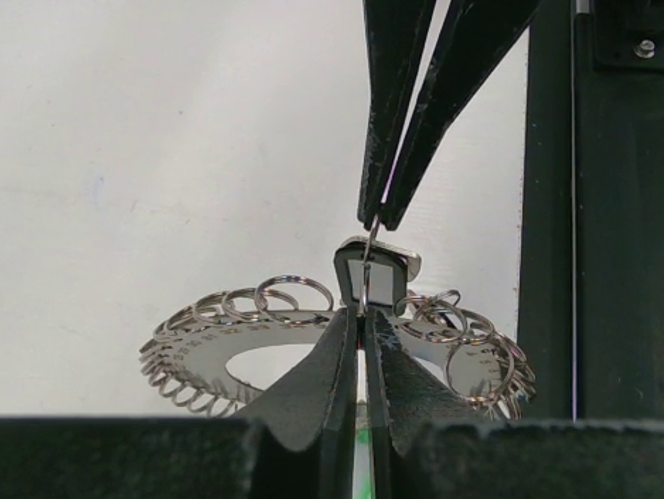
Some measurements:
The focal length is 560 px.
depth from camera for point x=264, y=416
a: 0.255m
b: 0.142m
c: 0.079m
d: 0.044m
c
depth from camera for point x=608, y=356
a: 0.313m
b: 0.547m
a
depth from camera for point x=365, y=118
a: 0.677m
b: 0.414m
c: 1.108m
b
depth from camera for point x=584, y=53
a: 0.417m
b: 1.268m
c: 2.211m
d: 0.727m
a
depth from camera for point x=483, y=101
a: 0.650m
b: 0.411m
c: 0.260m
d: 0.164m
b
